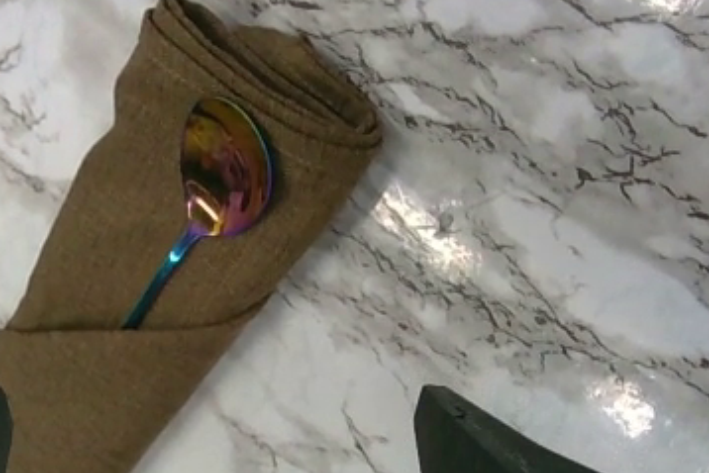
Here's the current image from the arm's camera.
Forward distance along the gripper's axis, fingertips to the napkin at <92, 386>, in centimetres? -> 9 centimetres
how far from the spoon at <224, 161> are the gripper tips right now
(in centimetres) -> 12 centimetres
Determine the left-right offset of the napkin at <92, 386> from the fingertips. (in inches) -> left: 2 inches
